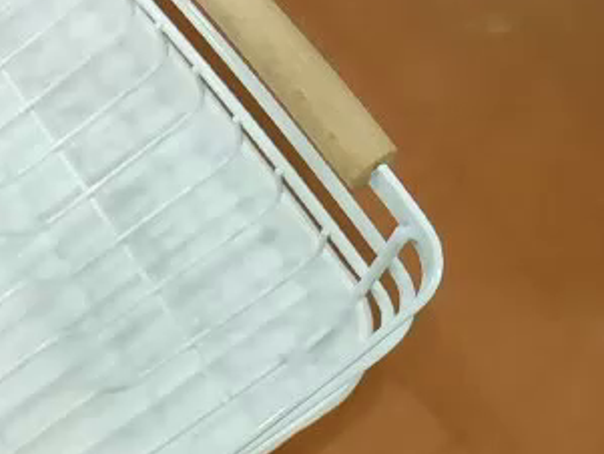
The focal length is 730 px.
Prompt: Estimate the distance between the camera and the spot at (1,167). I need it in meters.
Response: approximately 0.310 m

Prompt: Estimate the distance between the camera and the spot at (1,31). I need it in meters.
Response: approximately 0.328 m

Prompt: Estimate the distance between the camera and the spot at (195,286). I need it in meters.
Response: approximately 0.297 m

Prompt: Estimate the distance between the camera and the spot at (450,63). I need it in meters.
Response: approximately 0.322 m

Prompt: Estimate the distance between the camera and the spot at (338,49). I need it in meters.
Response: approximately 0.323 m

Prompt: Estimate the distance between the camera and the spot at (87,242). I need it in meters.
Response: approximately 0.302 m

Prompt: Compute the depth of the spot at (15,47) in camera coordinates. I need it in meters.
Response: approximately 0.325 m

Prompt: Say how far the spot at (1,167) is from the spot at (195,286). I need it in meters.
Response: approximately 0.107 m

